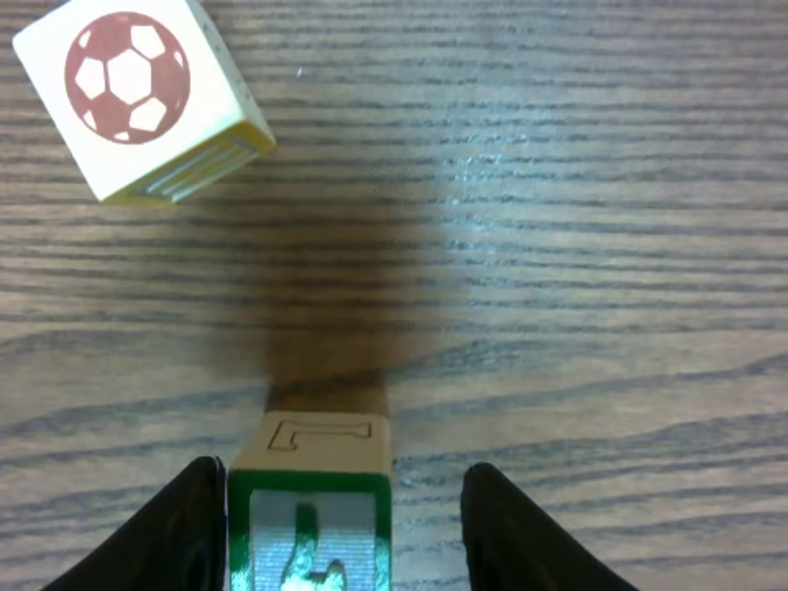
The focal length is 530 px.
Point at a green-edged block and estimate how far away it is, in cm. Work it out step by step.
Pixel: (307, 516)
Edge pixels: (229, 530), (389, 530)
Size in the image = 389 - 229 = 160 px
Actual size ≈ 2.6 cm
Depth = focal length · actual size / size in the image = 530 · 2.6 / 160 = 8.6 cm
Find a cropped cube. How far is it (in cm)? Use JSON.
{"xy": [133, 73], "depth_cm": 8.7}
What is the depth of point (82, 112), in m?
0.09
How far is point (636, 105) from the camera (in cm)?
11.3
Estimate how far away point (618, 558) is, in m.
0.12
